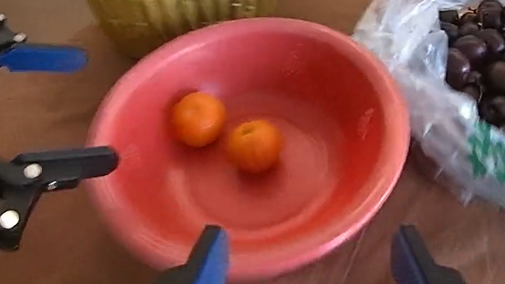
The orange at column 198, row 118 is approximately 39 millimeters in width.
The vector from the orange at column 198, row 118 to the red plastic bowl at column 337, row 107 has a length of 97 millimeters.
The depth of the orange at column 198, row 118 is 257 millimeters.
The range from the camera to the red plastic bowl is 269 millimeters.
